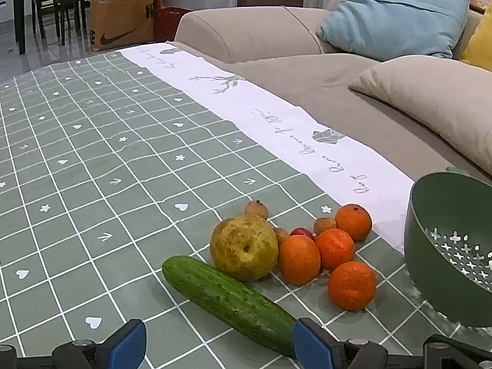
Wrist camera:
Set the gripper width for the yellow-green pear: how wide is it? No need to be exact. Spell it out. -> Six centimetres
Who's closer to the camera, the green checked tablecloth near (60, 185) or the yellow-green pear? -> The yellow-green pear
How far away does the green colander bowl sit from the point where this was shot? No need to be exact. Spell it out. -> Thirty-nine centimetres
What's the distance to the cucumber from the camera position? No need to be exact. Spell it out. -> Thirty centimetres
